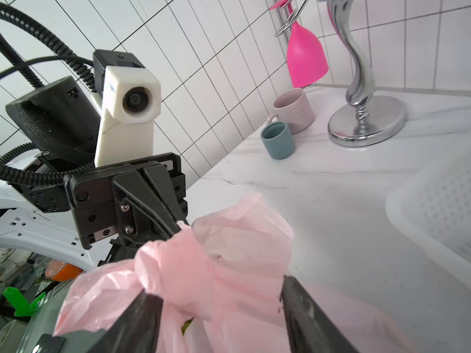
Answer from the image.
Question: Would pulling the white perforated basket at x=449, y=209 to the right bring it closer to the centre of the photo?
[A] yes [B] no
Answer: B

Question: If x were measured leftward from the right edge, which of the chrome stand at x=367, y=121 and the image centre would have the higher x, the object or the centre?
[A] the object [B] the centre
Answer: B

